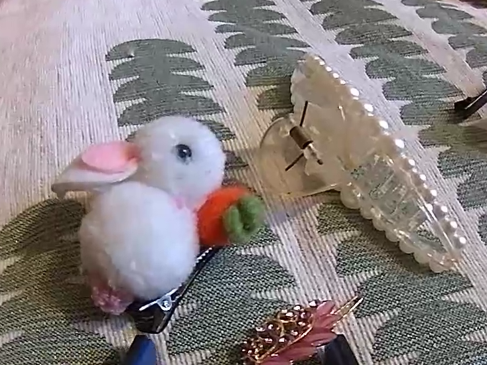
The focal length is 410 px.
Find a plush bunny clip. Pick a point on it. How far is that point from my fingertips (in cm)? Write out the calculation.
Where the fingertips would meet: at (231, 347), depth ≈ 13.1 cm
Plush bunny clip: at (162, 200), depth ≈ 11.0 cm
Ahead = object depth - fingertip depth = 11.0 - 13.1 = -2.1 cm
Right of the fingertips ≈ -1.9 cm
Down from the fingertips ≈ -4.6 cm
Straight-line distance = √(ahead² + right² + down²) = √((-2.1)² + (-1.9)² + (-4.6)²) = 5.4 cm
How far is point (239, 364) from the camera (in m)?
0.12
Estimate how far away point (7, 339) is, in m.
0.12
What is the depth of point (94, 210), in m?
0.11
